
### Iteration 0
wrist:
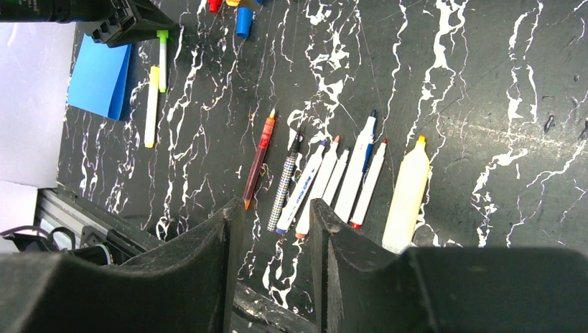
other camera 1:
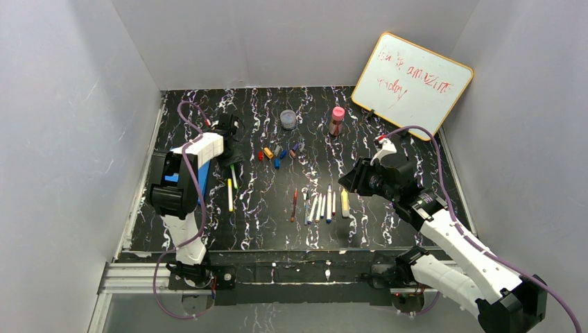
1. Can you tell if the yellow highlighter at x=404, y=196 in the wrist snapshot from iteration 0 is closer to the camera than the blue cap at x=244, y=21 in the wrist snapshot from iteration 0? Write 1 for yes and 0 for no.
1

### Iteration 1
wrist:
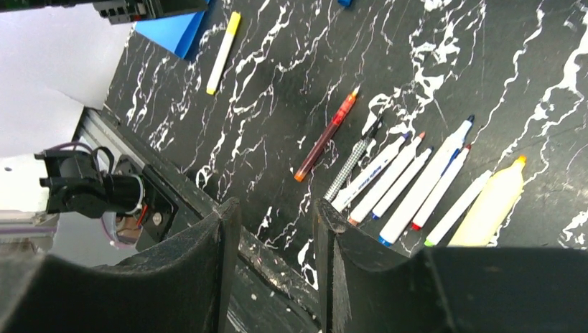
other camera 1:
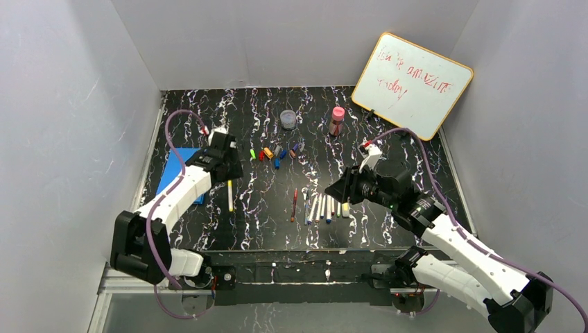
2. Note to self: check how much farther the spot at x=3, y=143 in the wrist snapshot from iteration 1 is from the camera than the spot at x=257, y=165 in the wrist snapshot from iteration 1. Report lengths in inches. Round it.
From the viewpoint, the spot at x=3, y=143 in the wrist snapshot from iteration 1 is farther than the spot at x=257, y=165 in the wrist snapshot from iteration 1 by approximately 8 inches.
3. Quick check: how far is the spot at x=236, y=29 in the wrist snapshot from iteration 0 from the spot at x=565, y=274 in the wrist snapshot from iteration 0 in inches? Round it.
The vector from the spot at x=236, y=29 in the wrist snapshot from iteration 0 to the spot at x=565, y=274 in the wrist snapshot from iteration 0 has a length of 16 inches.
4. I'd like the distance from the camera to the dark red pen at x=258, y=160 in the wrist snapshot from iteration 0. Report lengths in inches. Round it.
The distance between the lens and the dark red pen at x=258, y=160 in the wrist snapshot from iteration 0 is 14 inches.
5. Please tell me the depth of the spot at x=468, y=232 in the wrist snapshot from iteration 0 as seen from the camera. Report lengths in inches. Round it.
The range from the camera to the spot at x=468, y=232 in the wrist snapshot from iteration 0 is 10 inches.
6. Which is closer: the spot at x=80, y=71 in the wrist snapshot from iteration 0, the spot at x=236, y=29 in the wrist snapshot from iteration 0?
Of the spot at x=236, y=29 in the wrist snapshot from iteration 0 and the spot at x=80, y=71 in the wrist snapshot from iteration 0, the one nearer the lens is the spot at x=236, y=29 in the wrist snapshot from iteration 0.
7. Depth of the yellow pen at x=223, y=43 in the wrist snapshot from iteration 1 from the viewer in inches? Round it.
Seen from the camera, the yellow pen at x=223, y=43 in the wrist snapshot from iteration 1 lies at a depth of 18 inches.
